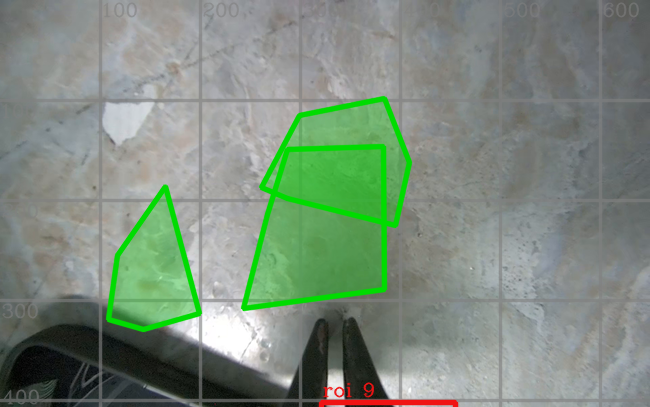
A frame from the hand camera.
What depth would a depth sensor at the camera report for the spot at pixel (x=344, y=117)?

9.2 cm, roughly.

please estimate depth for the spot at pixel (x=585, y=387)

Roughly 10.4 cm from the viewpoint.

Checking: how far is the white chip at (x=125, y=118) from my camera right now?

Depth: 8.8 cm.

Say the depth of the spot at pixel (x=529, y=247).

Roughly 9.8 cm.

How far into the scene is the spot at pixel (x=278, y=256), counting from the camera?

About 9.4 cm.

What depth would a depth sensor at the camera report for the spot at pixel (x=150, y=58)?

It's roughly 8.7 cm from the lens.

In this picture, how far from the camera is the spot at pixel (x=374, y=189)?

Looks like 9.4 cm.

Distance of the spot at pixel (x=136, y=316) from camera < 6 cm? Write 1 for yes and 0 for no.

0

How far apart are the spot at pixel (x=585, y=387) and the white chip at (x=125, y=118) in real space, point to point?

Looks like 22.4 cm.

